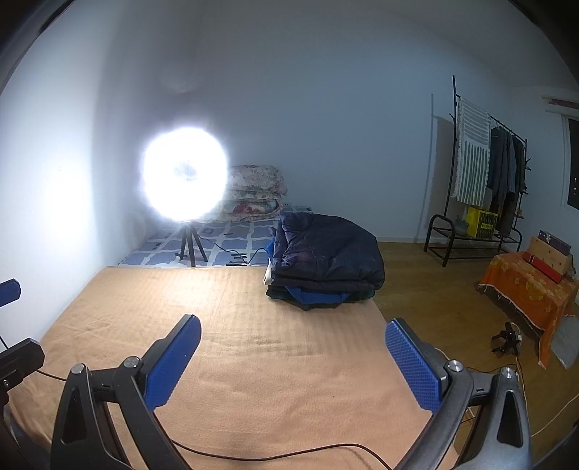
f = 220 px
> how far away is pixel 106,164 from the camera in this shot
about 67.2 cm
> Give me the depth of pixel 112,317.
about 43.7 cm
> Tell me the distance from the camera to pixel 241,438.
about 24.4 cm
> What's the range from the camera to pixel 383,228?
about 198.4 cm
> Looking at this photo, what's the depth of pixel 226,235?
about 107.2 cm
> Along the viewing direction, how far away is pixel 475,248?
about 182.6 cm
> What is the depth value of pixel 329,370?
about 39.0 cm
> how far between pixel 106,164 and pixel 329,370
about 108.8 cm
